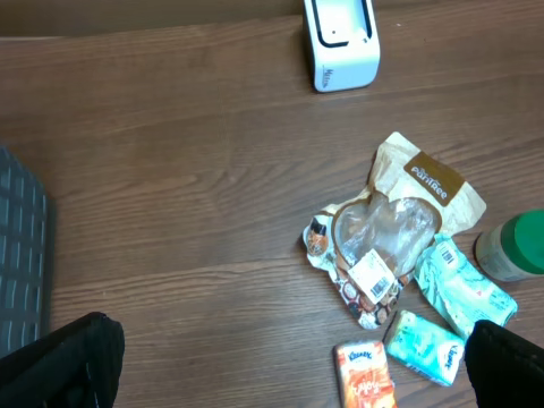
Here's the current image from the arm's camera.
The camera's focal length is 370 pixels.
**Starting at the green-lidded jar in the picture, which direction, right or left, leads horizontally to the tan pouch?**
left

**From the camera's perspective, is 'to the right of the green-lidded jar' a wrong description of where the orange tissue pack is?**
yes

**With pixel x increasing to the right, is the tan pouch's x-coordinate minus the image centre's x negative or positive?**
positive

**Does the orange tissue pack fall inside the left half of the frame?**
no

